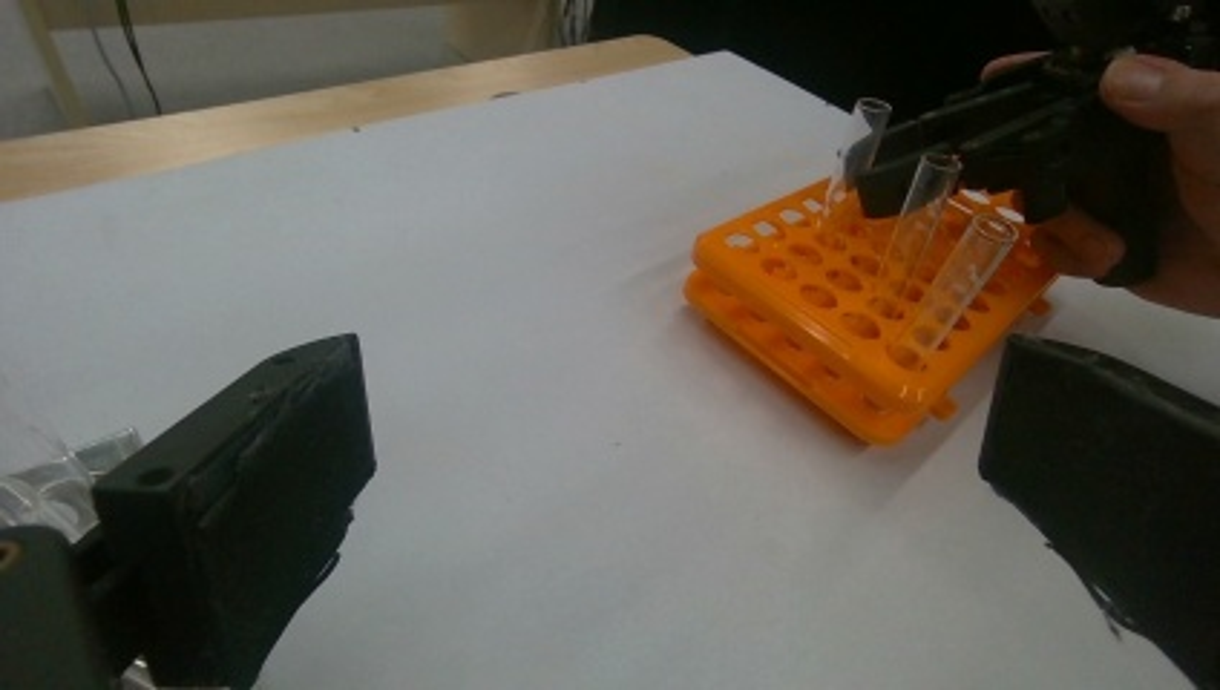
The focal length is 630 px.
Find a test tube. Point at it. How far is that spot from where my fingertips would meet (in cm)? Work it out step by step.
Where the fingertips would meet: pixel (665, 356), depth ≈ 11.2 cm
Test tube: pixel (933, 182), depth ≈ 23.9 cm
Forward = object depth − fingertip depth = 23.9 − 11.2 = 12.7 cm
Right of the fingertips ≈ 11.5 cm
Down from the fingertips ≈ -6.5 cm
Total distance = √(forward² + right² + down²) = √(12.7² + 11.5² + (-6.5)²) = 18.3 cm
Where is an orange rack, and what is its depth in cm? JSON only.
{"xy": [781, 283], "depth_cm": 28.0}
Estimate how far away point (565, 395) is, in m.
0.277
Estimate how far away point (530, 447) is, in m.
0.255
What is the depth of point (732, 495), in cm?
25.4
